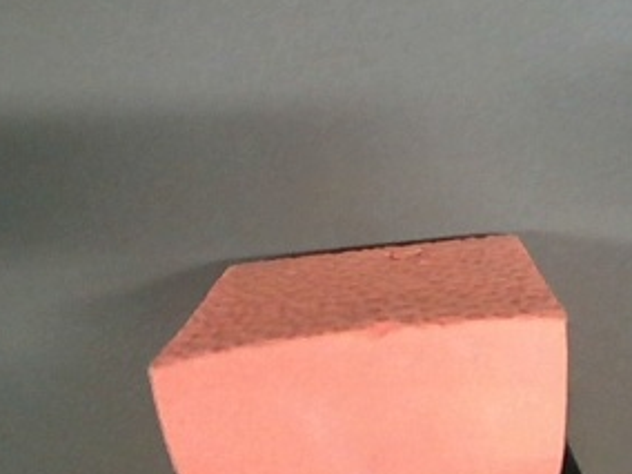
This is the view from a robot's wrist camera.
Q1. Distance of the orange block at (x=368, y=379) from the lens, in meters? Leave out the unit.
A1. 0.118

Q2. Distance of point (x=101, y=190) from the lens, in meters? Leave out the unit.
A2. 0.196

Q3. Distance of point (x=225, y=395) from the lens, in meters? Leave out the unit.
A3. 0.121

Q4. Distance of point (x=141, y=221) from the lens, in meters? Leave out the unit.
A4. 0.197

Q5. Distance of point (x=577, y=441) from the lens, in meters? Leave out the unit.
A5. 0.197

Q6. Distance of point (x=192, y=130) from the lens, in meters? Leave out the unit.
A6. 0.190

